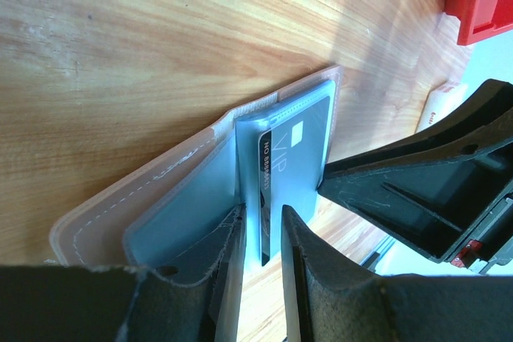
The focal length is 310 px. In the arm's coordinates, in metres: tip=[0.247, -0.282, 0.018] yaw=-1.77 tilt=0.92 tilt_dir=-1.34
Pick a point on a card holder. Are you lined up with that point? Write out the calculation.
Card holder: at (87, 231)
Where the gripper would land if it went straight down: (262, 210)
Gap right in the image ≈ -0.071 m
Gap up in the image ≈ 0.029 m (measured in the arm's xy plane; from this camera angle, the point appears below the landing spot)
Image right, in the arm's axes = (cos(yaw), sin(yaw)) = (cos(-1.77), sin(-1.77)) = (-0.198, -0.980)
Image up, in the arm's axes = (-sin(yaw), cos(yaw)) = (0.980, -0.198)
Move = gap right × image right + gap up × image up = -0.071 × (-0.198, -0.980) + 0.029 × (0.980, -0.198) = (0.042, 0.064) m
Goal = tip + move = (0.247, -0.282) + (0.042, 0.064) = (0.289, -0.218) m
Distance to move = √(0.042² + 0.064²) = 0.077 m
Lined up (within 0.02 m)? 0.077 ≥ 0.02, so no
